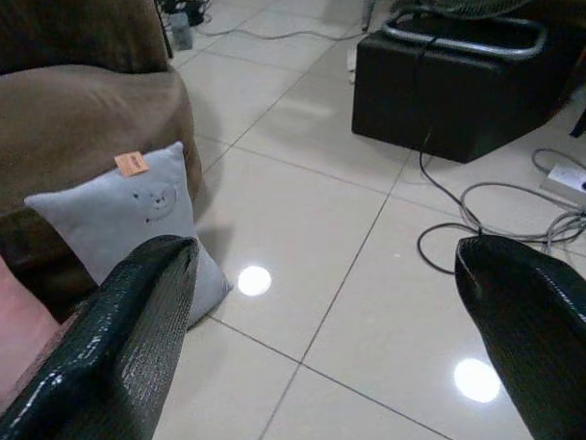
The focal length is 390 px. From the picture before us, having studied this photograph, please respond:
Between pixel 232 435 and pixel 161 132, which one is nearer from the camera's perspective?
pixel 232 435

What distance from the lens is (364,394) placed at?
2.464 ft

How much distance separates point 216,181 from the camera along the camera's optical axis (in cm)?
117.7

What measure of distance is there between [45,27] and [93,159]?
463 mm

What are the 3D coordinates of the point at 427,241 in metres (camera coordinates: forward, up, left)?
(0.971, -0.053, -0.334)

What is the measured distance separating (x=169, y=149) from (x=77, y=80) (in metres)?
0.357

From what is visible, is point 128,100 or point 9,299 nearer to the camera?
point 9,299

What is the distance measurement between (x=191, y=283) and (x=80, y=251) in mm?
680

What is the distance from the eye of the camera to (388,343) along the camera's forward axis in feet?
2.665

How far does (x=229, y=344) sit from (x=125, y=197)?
37.3 centimetres

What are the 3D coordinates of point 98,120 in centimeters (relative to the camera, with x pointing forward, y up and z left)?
(77.1, 19.4, 38.2)

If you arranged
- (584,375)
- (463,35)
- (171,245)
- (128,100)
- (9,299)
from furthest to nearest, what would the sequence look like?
(463,35), (128,100), (9,299), (171,245), (584,375)

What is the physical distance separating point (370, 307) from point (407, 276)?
0.394 feet

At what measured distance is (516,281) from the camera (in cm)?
7.7

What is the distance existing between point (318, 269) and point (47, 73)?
2.622 ft

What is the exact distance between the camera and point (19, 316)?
0.696m

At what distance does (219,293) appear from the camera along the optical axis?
87.6 cm

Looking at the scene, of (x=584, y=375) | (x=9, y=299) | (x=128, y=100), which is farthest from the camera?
(x=128, y=100)

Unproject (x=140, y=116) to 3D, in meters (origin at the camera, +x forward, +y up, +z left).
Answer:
(0.807, 0.214, 0.313)

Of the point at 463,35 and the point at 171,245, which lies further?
the point at 463,35

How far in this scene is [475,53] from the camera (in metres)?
0.945

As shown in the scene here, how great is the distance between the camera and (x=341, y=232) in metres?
1.011

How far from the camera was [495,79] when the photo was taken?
93.7 cm
